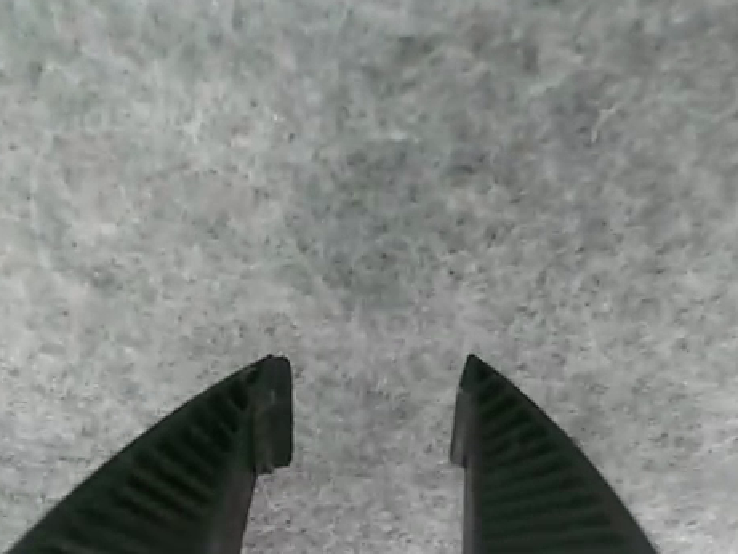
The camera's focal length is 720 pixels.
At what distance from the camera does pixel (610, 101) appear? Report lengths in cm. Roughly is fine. 12 centimetres or so.
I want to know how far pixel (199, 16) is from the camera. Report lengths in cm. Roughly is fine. Approximately 11 centimetres.
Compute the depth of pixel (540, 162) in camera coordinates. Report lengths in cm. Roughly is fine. Looks like 12 centimetres.
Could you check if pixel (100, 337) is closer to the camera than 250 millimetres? yes
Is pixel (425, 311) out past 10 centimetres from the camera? yes
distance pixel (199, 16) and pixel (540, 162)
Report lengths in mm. Looks like 59 millimetres.
